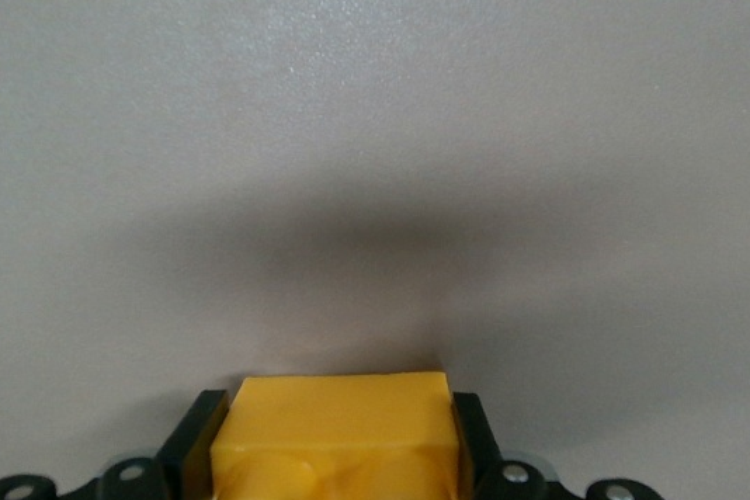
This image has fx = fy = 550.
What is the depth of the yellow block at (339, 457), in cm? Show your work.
Physical span ~ 5.9 cm
Edge pixels: (212, 457), (457, 457)
Apparent span = 457 - 212 = 245 px
Distance from the camera = focal length * physical span / apparent span = 550 * 5.9 / 245 = 13.2 cm
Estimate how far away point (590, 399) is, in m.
0.169
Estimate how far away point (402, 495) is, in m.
0.121
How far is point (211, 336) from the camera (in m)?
0.162
